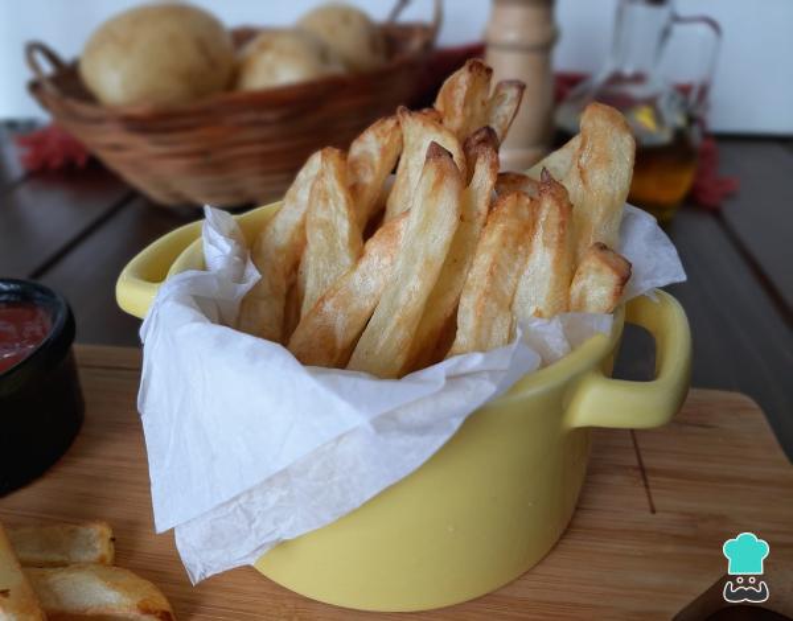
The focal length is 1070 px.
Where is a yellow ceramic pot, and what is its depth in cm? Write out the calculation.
Position in the image: (473, 471)
Edges: (259, 562), (676, 411)
Apparent span = √((676 - 259)² + (562 - 411)²) = 443 px
Real span ≈ 9.8 cm
Depth = focal length · real span / apparent span = 1070 · 9.8 / 443 = 23.7 cm
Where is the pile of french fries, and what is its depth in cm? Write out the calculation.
Position in the image: (440, 234)
Edges: (242, 305), (631, 167)
Apparent span = √((631 - 242)² + (305 - 167)²) = 413 px
Real span ≈ 9.7 cm
Depth = focal length · real span / apparent span = 1070 · 9.7 / 413 = 25.1 cm
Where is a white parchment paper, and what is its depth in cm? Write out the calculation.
Position in the image: (300, 416)
Edges: (150, 456), (681, 278)
Apparent span = √((681 - 150)² + (456 - 278)²) = 560 px
Real span ≈ 11.7 cm
Depth = focal length · real span / apparent span = 1070 · 11.7 / 560 = 22.4 cm
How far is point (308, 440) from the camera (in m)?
0.215
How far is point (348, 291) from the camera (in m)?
0.252
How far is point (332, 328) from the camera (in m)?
0.251
